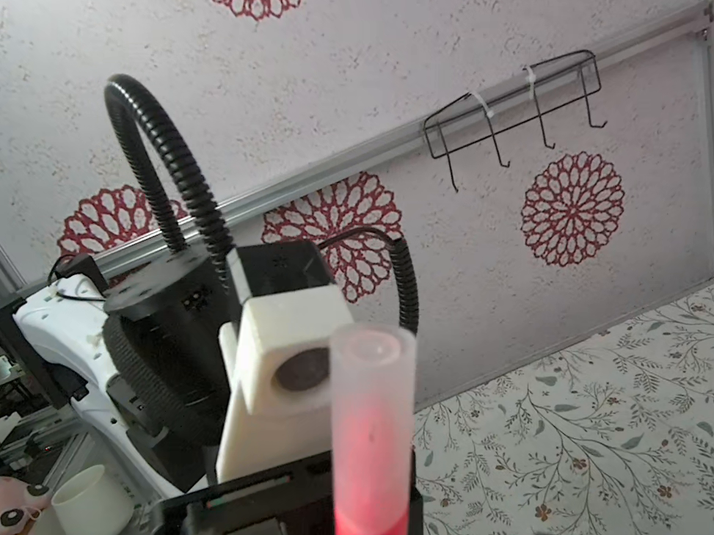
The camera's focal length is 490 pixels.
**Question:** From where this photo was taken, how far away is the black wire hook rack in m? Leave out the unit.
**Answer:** 0.659

